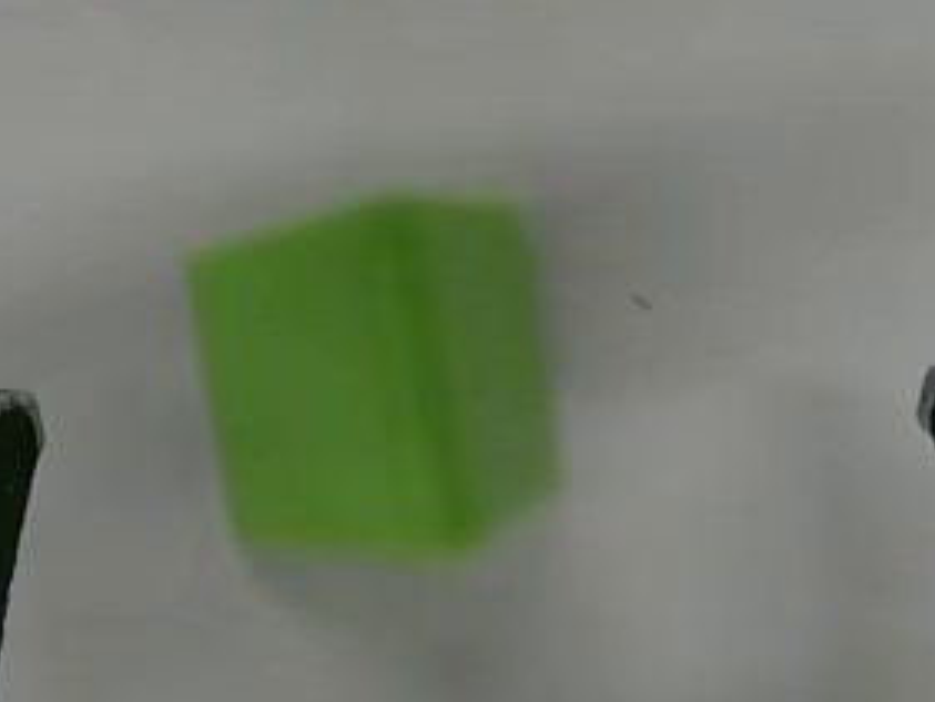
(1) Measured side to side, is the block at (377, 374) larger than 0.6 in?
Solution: yep
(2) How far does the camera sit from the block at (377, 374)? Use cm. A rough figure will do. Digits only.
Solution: 12
